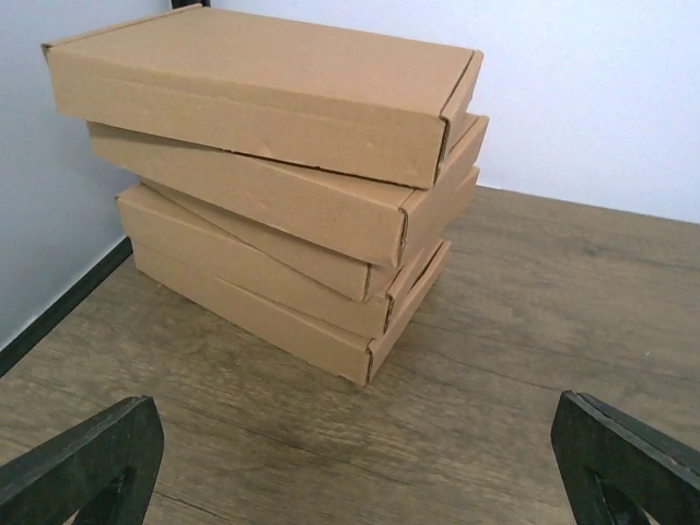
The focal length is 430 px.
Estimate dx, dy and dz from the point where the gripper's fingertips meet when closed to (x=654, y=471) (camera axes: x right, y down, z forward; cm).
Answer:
(4.5, -0.3, -3.0)

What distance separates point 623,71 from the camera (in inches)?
16.09

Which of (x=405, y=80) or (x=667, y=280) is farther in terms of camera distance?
(x=667, y=280)

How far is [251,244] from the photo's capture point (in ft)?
0.812

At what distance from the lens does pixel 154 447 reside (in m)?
0.094

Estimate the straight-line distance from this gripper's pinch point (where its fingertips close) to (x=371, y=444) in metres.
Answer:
0.153

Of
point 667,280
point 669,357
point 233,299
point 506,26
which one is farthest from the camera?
point 506,26

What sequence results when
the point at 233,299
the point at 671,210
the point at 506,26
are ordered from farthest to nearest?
the point at 671,210 > the point at 506,26 > the point at 233,299

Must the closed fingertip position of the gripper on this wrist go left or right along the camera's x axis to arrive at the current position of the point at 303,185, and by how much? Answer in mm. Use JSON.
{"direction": "left", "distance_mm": 23}

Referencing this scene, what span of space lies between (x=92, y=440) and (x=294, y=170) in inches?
5.66

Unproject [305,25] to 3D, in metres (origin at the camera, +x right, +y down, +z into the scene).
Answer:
(-0.031, -0.155, 0.275)

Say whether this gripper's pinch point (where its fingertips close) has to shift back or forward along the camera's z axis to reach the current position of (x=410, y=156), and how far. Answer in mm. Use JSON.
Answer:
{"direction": "forward", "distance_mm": 84}

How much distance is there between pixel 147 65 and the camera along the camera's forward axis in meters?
0.195

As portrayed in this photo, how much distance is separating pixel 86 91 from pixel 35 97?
145mm

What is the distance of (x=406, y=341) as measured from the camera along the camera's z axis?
0.293m

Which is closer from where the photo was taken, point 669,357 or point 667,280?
point 669,357

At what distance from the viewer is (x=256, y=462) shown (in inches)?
8.74

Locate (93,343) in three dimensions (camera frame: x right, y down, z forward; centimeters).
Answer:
(-16.7, 5.0, 27.2)

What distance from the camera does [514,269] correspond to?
36.5 cm

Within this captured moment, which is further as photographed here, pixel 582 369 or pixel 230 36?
pixel 582 369

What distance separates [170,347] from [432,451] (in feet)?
0.570

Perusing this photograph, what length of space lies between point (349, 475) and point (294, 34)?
0.823ft

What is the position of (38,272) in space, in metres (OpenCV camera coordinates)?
(-0.253, 0.005, 0.339)

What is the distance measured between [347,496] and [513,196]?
1.190 feet

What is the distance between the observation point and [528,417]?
0.254 m

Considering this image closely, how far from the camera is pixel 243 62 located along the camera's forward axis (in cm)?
20.3

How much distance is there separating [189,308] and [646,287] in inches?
14.53
